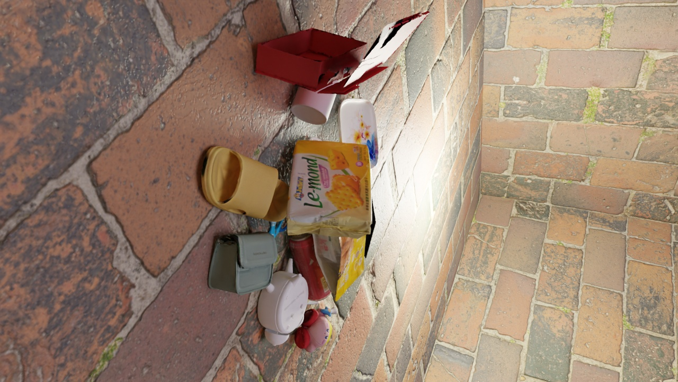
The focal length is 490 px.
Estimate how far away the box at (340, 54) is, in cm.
87.3
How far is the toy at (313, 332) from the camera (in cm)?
122.1
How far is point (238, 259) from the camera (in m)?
0.84
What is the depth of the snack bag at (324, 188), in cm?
96.5
